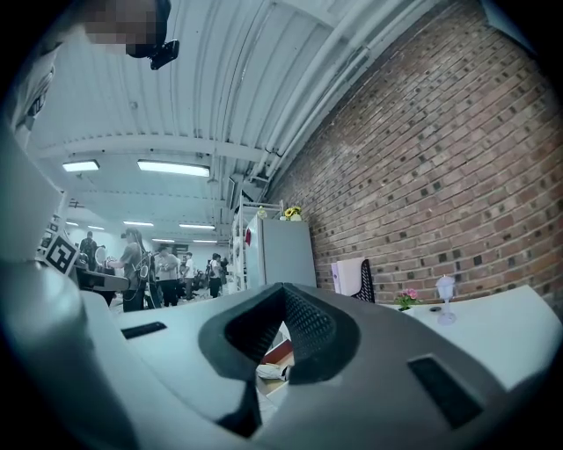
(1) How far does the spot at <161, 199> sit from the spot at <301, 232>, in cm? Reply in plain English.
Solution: The spot at <161, 199> lies at a distance from the spot at <301, 232> of about 439.4 centimetres.
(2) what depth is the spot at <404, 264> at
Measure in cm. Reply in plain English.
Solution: Relative to the camera, the spot at <404, 264> sits at a depth of 59.1 centimetres.
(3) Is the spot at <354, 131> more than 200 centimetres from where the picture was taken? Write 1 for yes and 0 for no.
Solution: 0
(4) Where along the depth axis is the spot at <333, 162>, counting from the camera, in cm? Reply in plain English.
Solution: The estimated depth of the spot at <333, 162> from the camera is 117.4 centimetres.
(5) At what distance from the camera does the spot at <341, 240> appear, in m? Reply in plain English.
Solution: The spot at <341, 240> sits 1.057 metres from the camera.
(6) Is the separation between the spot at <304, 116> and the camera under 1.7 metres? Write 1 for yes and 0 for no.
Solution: 1
